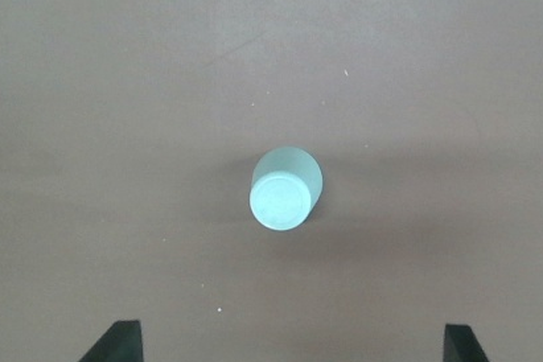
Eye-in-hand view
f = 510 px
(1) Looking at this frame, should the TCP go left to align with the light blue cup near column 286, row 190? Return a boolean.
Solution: True
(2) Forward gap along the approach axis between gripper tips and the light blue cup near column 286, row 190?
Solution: 11.9 in
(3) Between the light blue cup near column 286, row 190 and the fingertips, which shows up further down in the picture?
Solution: The fingertips
